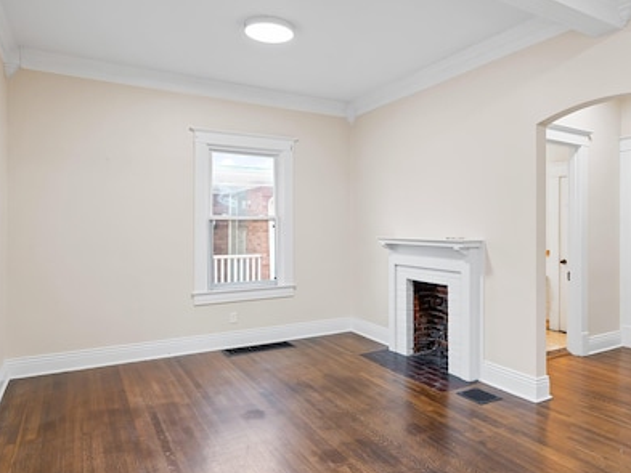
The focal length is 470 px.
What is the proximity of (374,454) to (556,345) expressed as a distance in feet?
10.7

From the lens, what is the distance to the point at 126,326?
4.98 meters

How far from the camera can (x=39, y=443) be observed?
322 cm

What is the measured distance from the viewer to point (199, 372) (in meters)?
4.59

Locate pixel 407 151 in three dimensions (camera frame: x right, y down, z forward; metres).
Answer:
(1.02, -0.93, 5.08)

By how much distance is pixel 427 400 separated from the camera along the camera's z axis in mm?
3687

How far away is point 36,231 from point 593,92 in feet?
15.9

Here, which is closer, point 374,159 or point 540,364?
point 540,364

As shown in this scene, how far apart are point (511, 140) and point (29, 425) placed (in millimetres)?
4171

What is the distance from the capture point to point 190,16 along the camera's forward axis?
3.67 m

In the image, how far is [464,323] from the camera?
13.4ft

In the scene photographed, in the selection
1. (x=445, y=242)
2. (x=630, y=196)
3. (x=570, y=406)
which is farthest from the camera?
(x=630, y=196)

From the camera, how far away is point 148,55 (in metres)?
4.53

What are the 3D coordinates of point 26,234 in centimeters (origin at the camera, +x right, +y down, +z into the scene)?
(-261, -2, 460)

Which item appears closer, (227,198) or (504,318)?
(504,318)

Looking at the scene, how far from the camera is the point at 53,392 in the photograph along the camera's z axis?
4172mm

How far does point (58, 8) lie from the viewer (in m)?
3.64

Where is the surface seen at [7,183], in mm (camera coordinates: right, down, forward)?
(-2722, -475, 4512)

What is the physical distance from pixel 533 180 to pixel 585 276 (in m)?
1.80

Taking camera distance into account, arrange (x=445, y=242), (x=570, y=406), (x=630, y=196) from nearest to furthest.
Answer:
1. (x=570, y=406)
2. (x=445, y=242)
3. (x=630, y=196)

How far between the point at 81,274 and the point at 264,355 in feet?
6.42

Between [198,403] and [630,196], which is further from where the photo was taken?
[630,196]

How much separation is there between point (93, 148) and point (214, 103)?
1.31 metres
